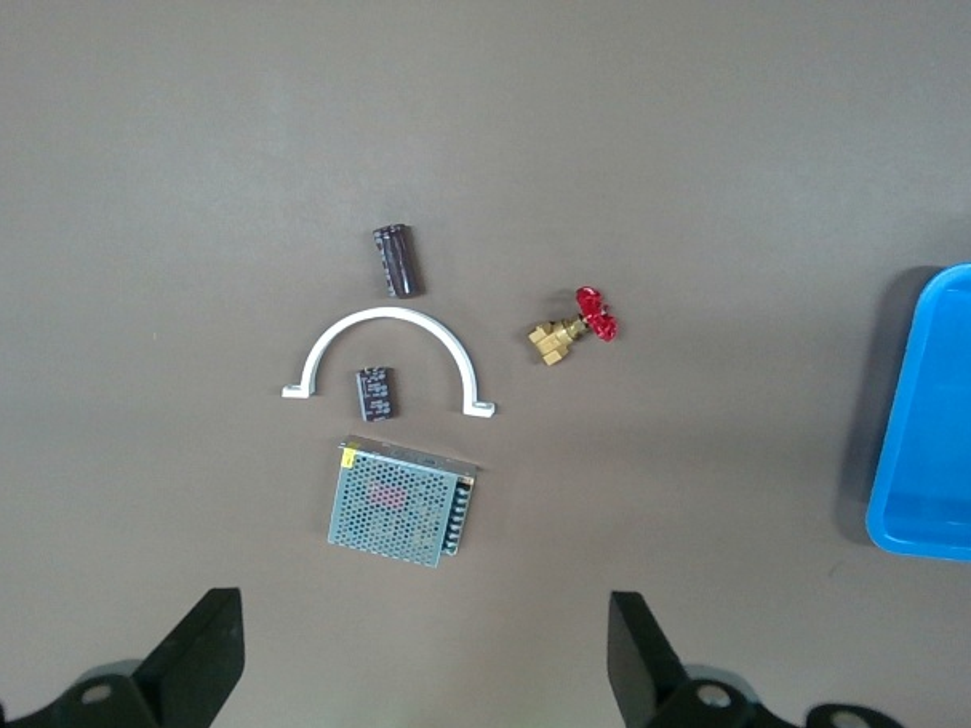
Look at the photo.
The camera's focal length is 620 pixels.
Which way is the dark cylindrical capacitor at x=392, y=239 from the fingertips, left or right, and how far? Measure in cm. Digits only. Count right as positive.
-5.3

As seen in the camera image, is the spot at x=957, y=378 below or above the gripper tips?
above

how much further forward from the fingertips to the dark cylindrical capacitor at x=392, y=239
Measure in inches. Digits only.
15.6

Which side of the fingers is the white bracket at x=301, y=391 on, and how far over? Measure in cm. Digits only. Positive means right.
-14.2

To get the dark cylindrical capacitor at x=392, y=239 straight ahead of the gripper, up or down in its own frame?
up

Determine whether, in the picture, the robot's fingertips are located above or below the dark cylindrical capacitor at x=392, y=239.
below

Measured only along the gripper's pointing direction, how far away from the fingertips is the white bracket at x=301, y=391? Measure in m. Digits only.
0.418

